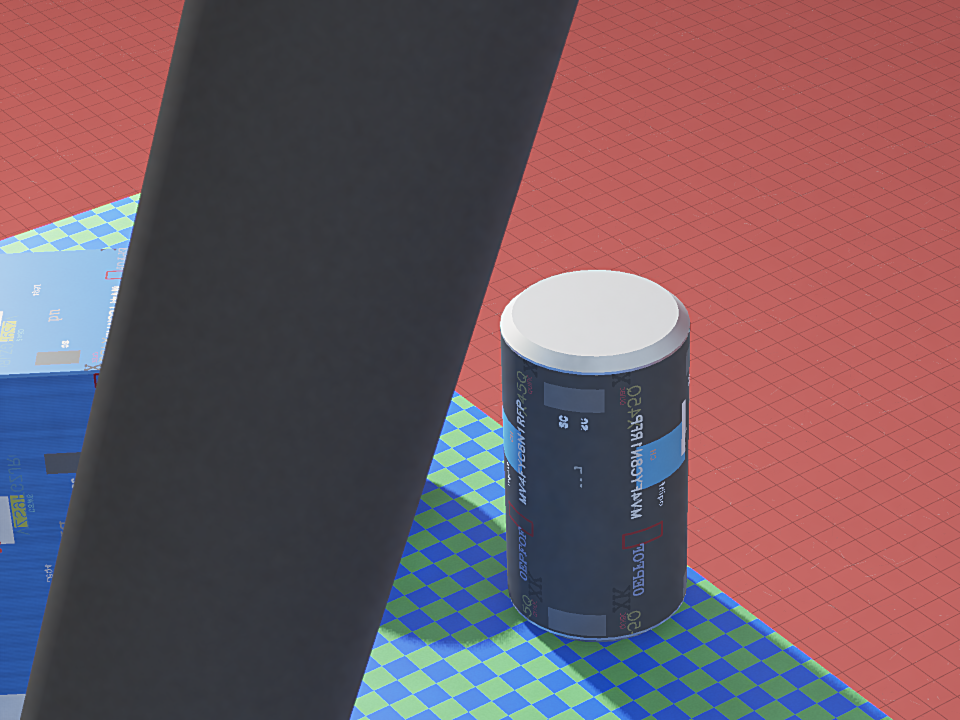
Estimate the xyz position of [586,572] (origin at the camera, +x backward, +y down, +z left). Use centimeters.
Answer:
(-98.8, 7.5, -3.8)

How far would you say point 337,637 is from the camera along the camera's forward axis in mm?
532

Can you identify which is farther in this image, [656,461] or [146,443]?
[656,461]

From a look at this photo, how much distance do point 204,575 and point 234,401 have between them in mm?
39

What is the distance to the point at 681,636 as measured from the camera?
101.1cm

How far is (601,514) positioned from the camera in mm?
974

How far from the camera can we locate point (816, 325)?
257.9 cm

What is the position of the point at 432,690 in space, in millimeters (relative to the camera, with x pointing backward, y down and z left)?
(-989, 117, 17)

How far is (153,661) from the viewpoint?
1.730 feet

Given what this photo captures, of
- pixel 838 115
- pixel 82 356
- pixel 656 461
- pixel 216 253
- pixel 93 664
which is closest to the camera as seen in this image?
pixel 216 253

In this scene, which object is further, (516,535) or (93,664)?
(516,535)

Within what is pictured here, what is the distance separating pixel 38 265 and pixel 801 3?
241.1 centimetres

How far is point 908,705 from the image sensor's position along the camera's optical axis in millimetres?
2111

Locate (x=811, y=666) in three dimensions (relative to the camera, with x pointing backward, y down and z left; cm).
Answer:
(-99.4, 10.9, -11.8)

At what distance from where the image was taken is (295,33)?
1.486 feet

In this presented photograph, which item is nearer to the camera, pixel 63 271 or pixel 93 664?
pixel 93 664

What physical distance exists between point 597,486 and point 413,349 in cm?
48.0

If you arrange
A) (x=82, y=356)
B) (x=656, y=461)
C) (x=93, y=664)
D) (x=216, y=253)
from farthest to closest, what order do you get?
(x=656, y=461) → (x=82, y=356) → (x=93, y=664) → (x=216, y=253)

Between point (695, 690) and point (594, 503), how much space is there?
0.252 feet

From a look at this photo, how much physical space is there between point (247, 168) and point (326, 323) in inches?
1.25

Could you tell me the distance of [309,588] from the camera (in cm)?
51.8

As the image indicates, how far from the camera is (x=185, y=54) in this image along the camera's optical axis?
476 millimetres
